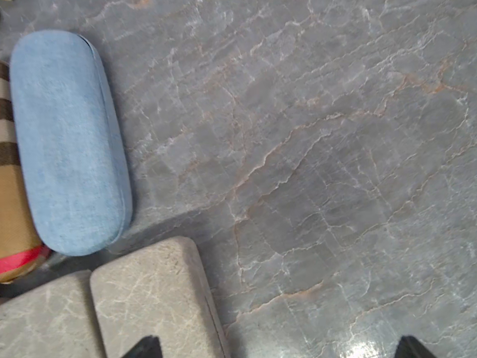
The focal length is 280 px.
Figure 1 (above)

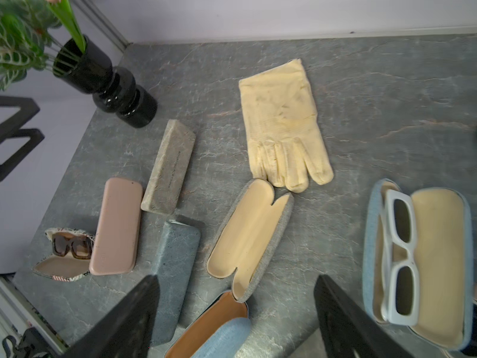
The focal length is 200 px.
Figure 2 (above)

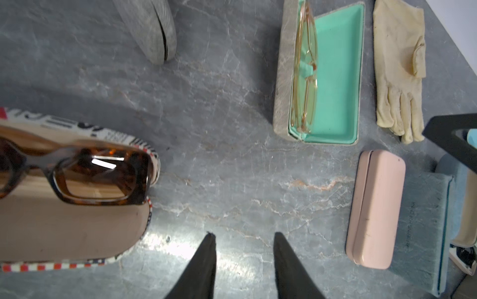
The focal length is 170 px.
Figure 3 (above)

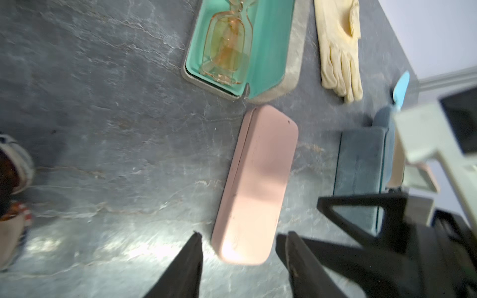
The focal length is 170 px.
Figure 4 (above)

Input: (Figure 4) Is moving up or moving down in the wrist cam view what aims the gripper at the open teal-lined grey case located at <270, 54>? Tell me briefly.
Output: Up, in the image.
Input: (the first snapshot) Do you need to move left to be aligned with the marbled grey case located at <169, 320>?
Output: Yes
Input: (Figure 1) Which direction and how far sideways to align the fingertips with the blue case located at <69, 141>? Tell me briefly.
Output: It comes to 0.152 m left.
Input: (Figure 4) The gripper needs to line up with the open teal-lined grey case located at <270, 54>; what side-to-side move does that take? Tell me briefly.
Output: 0.028 m right to line up with the open teal-lined grey case located at <270, 54>.
